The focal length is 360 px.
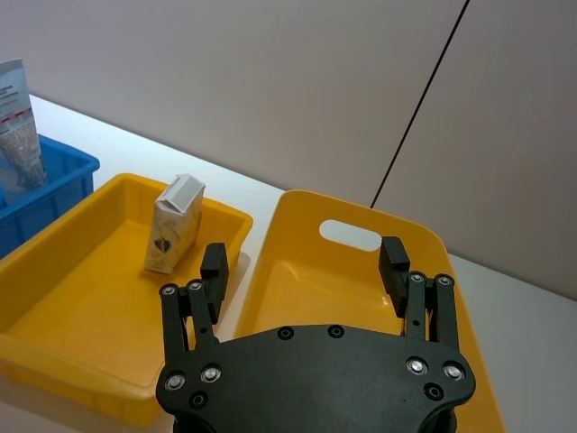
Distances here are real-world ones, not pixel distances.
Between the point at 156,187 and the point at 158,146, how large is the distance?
0.815 feet

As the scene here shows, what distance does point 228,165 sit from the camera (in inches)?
25.95

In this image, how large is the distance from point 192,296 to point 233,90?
1.612ft

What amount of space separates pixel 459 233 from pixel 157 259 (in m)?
0.488

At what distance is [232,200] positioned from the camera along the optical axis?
1.910ft

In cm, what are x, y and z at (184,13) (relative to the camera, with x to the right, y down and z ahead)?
(-15.8, -30.7, 53.2)

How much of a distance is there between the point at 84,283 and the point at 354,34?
464 millimetres

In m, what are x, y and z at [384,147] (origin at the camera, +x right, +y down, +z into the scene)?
(0.152, -0.110, 0.563)

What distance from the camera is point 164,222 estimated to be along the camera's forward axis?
1.209 feet

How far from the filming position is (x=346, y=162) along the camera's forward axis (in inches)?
23.39

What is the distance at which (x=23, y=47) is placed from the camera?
63.9cm

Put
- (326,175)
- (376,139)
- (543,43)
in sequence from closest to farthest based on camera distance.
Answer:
(543,43) → (376,139) → (326,175)

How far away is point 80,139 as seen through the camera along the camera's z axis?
611 millimetres

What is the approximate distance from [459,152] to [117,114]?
0.602m

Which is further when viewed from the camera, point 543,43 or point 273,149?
point 273,149

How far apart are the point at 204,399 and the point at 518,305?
1.967 feet

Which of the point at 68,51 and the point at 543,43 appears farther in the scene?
the point at 68,51

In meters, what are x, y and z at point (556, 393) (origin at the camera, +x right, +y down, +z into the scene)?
(0.330, 0.218, 0.433)

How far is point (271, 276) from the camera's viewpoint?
18.34 inches

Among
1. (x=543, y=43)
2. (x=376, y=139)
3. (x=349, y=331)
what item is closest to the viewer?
(x=349, y=331)

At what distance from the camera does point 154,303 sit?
1.266 feet

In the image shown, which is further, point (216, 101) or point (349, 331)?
point (216, 101)

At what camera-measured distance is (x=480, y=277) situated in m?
0.588
